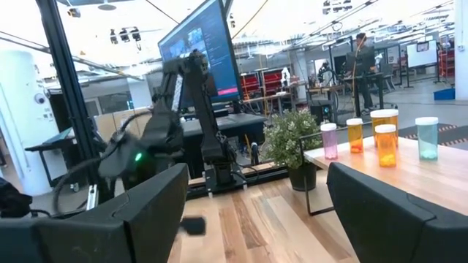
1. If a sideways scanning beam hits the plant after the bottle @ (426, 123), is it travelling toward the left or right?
left
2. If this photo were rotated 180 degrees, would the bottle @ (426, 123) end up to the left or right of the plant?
left
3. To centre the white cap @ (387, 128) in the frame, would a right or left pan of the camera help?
right
